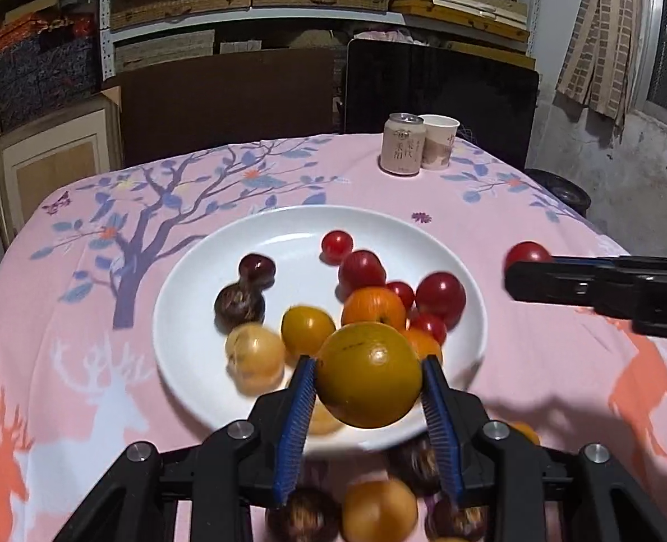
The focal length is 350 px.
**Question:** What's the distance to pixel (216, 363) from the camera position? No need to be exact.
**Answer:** 237 mm.

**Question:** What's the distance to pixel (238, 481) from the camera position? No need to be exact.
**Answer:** 62 mm.

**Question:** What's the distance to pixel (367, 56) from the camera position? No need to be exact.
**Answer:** 1105 mm.

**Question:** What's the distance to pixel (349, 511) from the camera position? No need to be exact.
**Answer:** 147 mm.

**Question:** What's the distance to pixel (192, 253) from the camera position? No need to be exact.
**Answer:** 294 mm.

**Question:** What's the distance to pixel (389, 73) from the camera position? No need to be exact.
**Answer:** 1158 mm.

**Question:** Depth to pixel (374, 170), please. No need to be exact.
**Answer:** 529 mm.

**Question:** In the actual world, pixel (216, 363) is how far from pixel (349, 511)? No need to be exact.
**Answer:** 141 mm.

